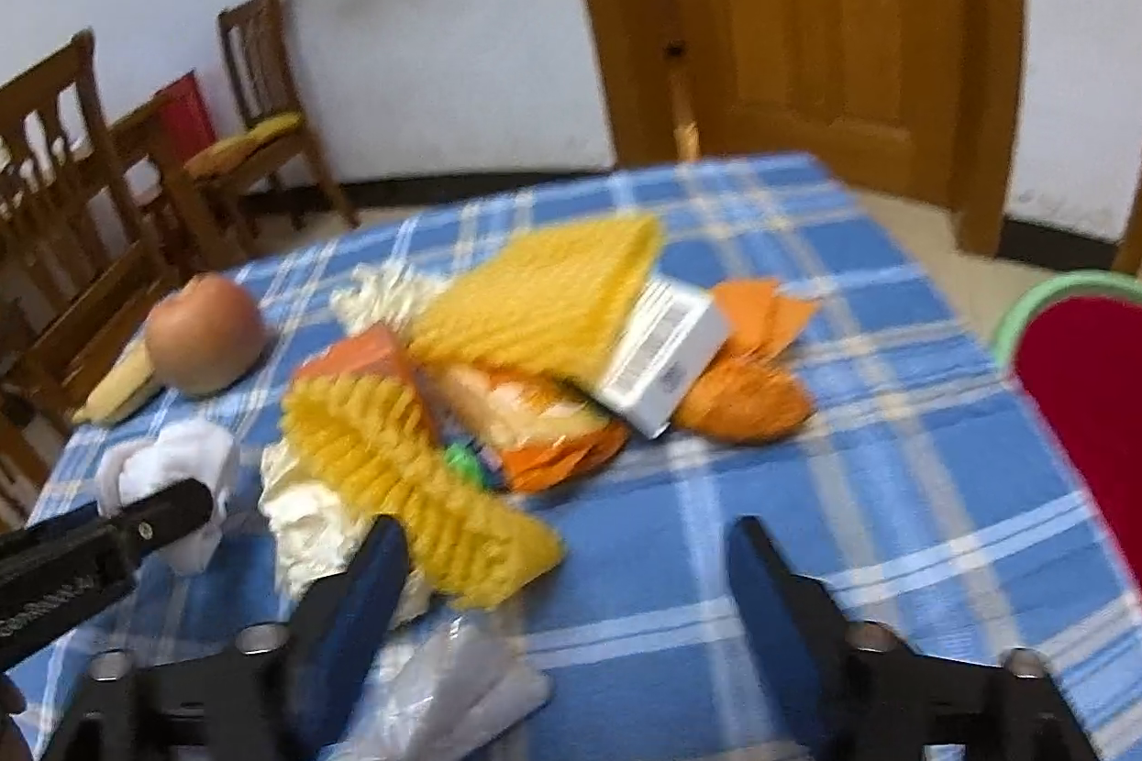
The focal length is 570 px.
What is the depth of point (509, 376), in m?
0.203
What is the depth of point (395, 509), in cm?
13.7
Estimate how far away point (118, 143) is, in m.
0.853
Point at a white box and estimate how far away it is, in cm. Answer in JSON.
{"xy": [664, 358], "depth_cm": 18.5}
